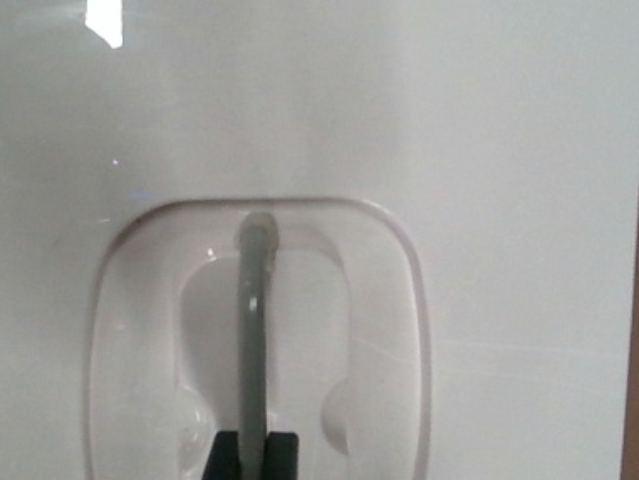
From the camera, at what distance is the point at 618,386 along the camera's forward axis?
19.8 cm

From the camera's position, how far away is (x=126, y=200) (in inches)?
6.47

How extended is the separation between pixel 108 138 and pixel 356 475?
0.380 ft

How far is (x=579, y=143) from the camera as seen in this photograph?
0.187 meters

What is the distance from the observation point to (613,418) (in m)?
0.199

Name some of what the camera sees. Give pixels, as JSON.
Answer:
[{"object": "thin clear handle", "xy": [255, 324]}]

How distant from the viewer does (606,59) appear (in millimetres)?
184

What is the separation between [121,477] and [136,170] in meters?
0.083

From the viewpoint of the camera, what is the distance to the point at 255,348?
0.158 m

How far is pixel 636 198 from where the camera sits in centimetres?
19.2

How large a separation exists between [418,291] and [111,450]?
0.310 feet

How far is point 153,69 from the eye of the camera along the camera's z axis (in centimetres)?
15.9

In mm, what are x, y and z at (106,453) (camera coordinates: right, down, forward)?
(-57, 58, 172)

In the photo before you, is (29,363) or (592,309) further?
(592,309)

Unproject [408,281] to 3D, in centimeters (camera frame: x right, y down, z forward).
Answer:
(2.5, 1.2, 18.3)

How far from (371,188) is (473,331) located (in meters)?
0.051

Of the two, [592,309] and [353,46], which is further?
[592,309]
